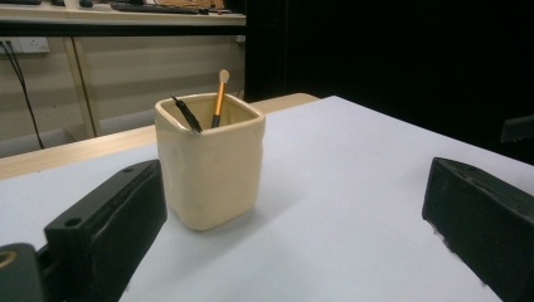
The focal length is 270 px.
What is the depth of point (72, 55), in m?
1.16
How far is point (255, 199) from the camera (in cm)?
28.9
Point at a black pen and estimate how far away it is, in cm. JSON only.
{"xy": [188, 115], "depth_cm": 19.0}
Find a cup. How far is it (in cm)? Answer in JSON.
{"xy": [210, 160], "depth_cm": 22.0}
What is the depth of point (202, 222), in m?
0.25
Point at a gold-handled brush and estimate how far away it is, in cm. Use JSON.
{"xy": [223, 74], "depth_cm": 28.5}
